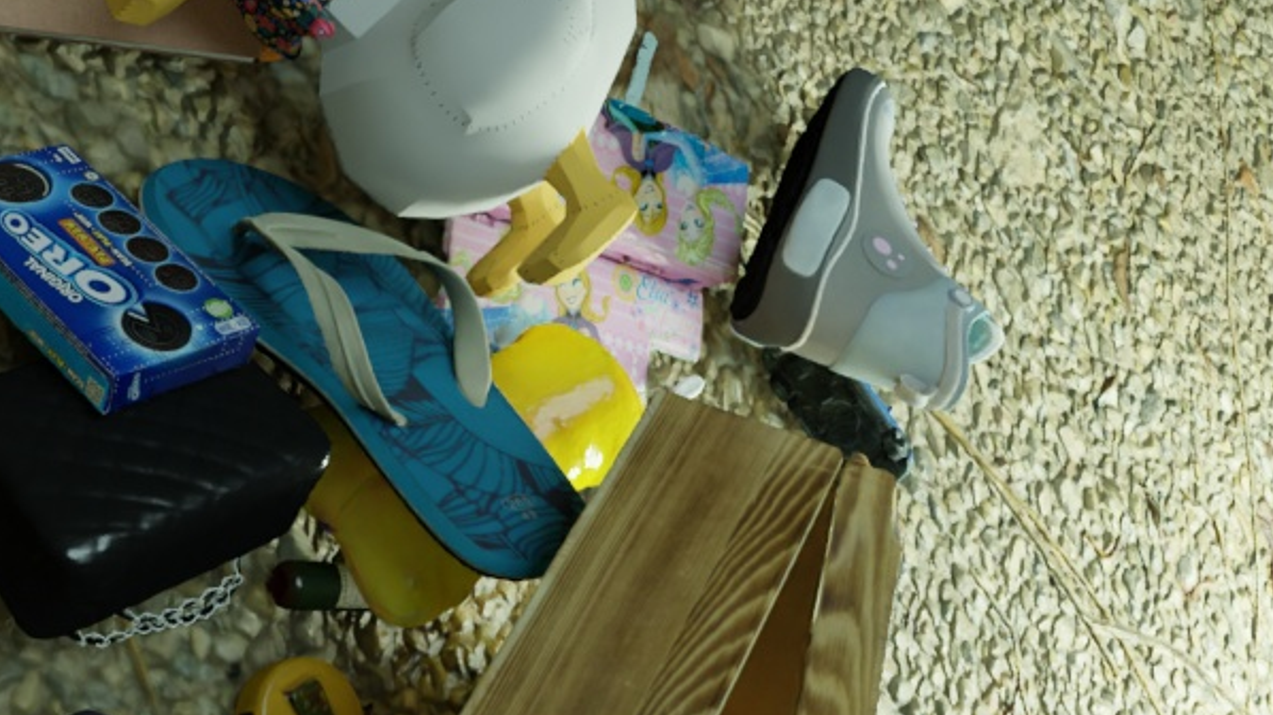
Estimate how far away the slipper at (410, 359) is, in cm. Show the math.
Opposite edges: (174, 162), (548, 567)
Real size across the view ≈ 25.9 cm
Size in the image = sqrt((548 - 174)^2 + (567 - 162)^2) = 551 px
Focal length ≈ 1950 px
Distance from the camera = focal length * real size / size in the image = 1950 * 25.9 / 551 = 91.7 cm
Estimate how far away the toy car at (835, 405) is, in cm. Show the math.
Opposite edges: (766, 378), (909, 444)
Real size across the view ≈ 9.9 cm
Size in the image = sqrt((909 - 766)^2 + (444 - 378)^2) = 157 px
Distance from the camera = focal length * real size / size in the image = 1950 * 9.9 / 157 = 123.0 cm
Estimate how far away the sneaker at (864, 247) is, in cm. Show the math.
Opposite edges: (871, 72), (760, 347)
Real size across the view ≈ 18.4 cm
Size in the image = sqrt((871 - 760)^2 + (347 - 72)^2) = 297 px
Distance from the camera = focal length * real size / size in the image = 1950 * 18.4 / 297 = 120.8 cm
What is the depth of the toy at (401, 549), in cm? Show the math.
Opposite edges: (310, 517), (642, 394)
Real size across the view ≈ 17.9 cm
Size in the image = sqrt((642 - 310)^2 + (517 - 394)^2) = 354 px
Distance from the camera = focal length * real size / size in the image = 1950 * 17.9 / 354 = 98.6 cm
